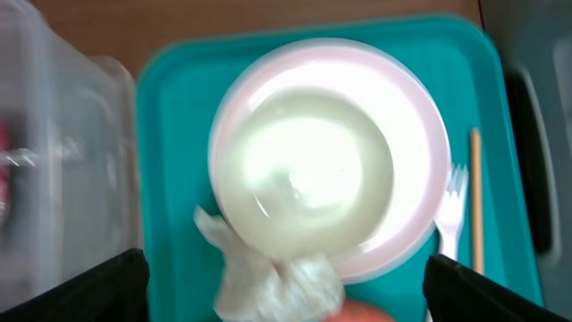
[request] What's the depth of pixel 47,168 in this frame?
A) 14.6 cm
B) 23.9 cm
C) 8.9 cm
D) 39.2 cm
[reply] A
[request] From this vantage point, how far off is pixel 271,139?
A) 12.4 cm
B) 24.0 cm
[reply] B
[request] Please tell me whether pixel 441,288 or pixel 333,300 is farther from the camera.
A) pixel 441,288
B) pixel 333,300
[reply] B
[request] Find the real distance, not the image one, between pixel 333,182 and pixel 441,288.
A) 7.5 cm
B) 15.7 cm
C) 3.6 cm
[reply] B
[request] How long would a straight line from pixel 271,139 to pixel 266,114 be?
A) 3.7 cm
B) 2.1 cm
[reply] B
